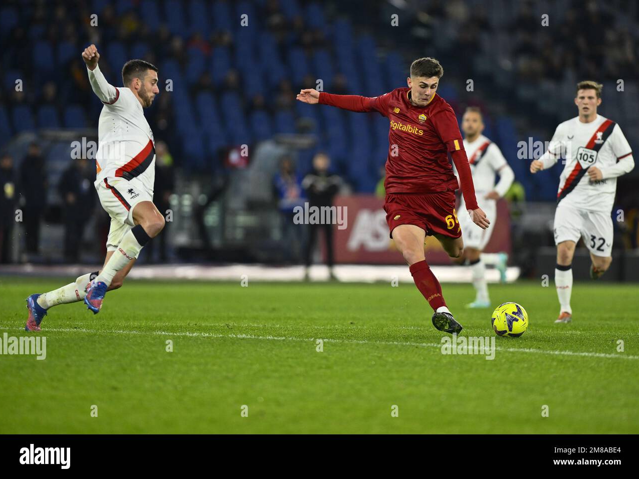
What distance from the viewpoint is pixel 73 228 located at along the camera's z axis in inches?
722

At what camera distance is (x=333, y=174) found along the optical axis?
20.1 metres

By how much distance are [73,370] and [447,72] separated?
22.7 metres

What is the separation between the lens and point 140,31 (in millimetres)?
23441

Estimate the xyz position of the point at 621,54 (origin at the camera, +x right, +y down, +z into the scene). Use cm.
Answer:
(829, -509, 2595)

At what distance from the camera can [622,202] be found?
2217cm

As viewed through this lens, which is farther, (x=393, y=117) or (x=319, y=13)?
(x=319, y=13)

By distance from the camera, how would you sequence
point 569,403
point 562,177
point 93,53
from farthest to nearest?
1. point 562,177
2. point 93,53
3. point 569,403

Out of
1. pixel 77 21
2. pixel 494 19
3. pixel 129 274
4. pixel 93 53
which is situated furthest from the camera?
pixel 494 19

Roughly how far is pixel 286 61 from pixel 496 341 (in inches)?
744

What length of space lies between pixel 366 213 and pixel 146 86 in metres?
11.8

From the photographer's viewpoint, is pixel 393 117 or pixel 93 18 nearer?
pixel 393 117

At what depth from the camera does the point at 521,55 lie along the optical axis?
26652mm

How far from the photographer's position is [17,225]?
18.7 metres

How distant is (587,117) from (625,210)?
12.5m

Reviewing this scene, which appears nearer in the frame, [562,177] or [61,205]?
[562,177]

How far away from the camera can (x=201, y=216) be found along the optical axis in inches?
762

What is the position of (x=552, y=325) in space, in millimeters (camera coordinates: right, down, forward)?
(2088, 775, 8459)

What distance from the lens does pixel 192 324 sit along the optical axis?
8.02 m

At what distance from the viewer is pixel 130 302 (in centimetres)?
1057

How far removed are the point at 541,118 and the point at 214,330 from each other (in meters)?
20.1

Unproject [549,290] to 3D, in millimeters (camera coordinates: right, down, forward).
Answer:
(3523, 779, 14458)
